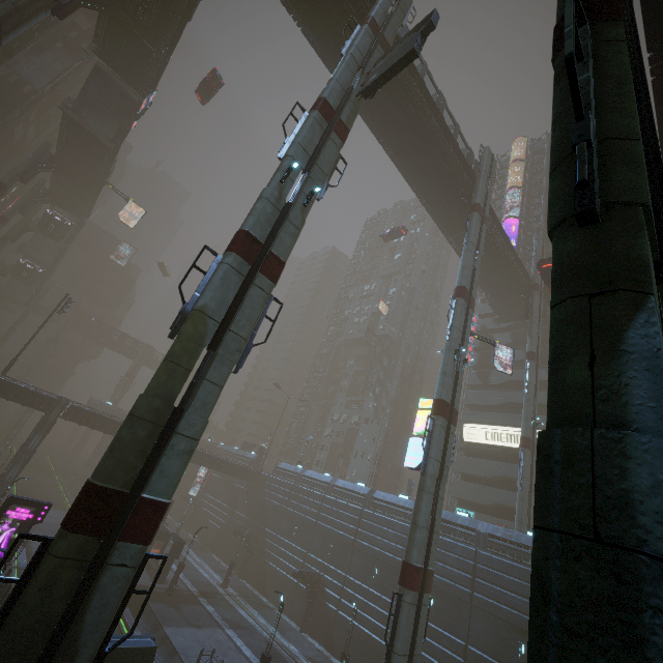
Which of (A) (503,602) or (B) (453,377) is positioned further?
(A) (503,602)

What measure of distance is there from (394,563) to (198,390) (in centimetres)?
2894

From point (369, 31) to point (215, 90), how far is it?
25.5 meters

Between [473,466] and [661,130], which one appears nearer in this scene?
[661,130]

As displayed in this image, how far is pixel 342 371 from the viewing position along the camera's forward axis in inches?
2815

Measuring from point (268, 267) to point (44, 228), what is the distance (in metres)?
63.2

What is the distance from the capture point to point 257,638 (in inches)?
1085

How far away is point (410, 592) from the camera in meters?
16.4

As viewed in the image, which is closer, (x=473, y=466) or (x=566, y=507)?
(x=566, y=507)

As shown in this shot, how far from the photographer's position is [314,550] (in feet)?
119

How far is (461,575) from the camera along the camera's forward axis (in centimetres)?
2605

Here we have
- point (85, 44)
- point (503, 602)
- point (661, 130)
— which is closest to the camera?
point (661, 130)

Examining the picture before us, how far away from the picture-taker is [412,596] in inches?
649

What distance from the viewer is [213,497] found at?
2148 inches

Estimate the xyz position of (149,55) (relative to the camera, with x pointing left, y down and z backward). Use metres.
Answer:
(16.74, -25.41, -30.52)

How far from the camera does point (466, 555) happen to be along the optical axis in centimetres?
2650

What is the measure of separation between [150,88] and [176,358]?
38.1 meters

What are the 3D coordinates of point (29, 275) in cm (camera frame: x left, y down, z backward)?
(5614, -1050, -6162)

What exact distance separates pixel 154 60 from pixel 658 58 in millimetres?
37293

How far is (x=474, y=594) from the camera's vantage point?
2489 cm

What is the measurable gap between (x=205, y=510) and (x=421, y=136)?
59255 mm

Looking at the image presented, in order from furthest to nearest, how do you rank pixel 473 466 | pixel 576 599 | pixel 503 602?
pixel 473 466 → pixel 503 602 → pixel 576 599

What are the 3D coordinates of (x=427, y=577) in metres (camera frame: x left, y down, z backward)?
(-5.04, 12.93, -17.42)
